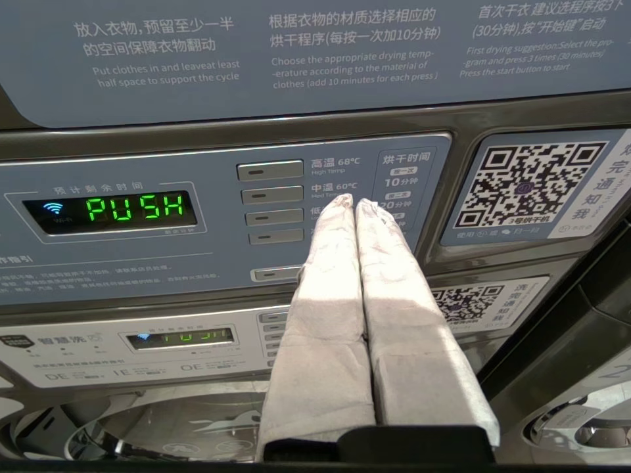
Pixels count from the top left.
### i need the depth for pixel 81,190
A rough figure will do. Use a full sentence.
The distance between the lens and pixel 81,190 is 18 cm.

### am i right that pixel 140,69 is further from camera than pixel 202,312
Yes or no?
No

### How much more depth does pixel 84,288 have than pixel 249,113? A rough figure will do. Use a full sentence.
The difference in camera distance, pixel 84,288 minus pixel 249,113, is 8 cm.

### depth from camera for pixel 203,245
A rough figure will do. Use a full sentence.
The distance between the lens and pixel 203,245 is 22 cm.

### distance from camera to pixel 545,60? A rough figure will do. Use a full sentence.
Along the camera's viewing axis, pixel 545,60 is 17 cm out.

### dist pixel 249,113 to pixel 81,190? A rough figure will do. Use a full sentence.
The vector from pixel 249,113 to pixel 81,190 has a length of 8 cm.

